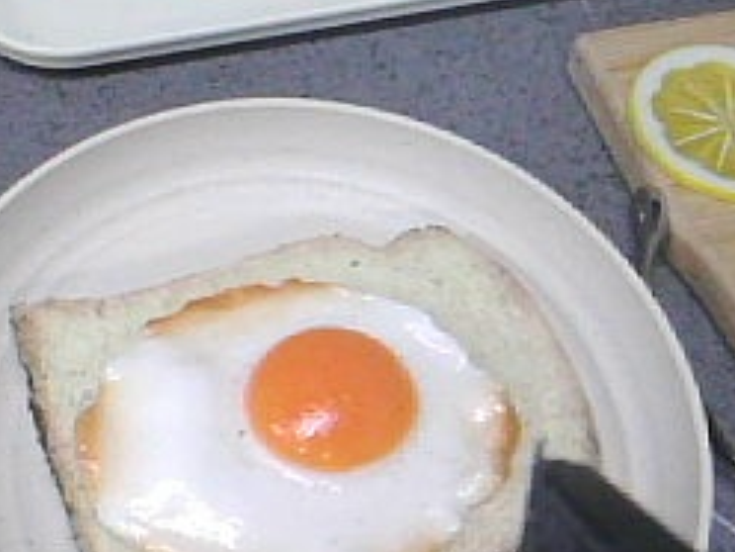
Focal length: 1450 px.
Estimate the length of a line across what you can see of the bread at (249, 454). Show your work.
Actual size ≈ 13.2 cm
Edges: (69, 515), (560, 349)
Size in the image = √((560 − 69)² + (515 − 349)²) = 518 px
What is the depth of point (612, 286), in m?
0.381
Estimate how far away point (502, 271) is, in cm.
38.8
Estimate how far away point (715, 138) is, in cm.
42.8
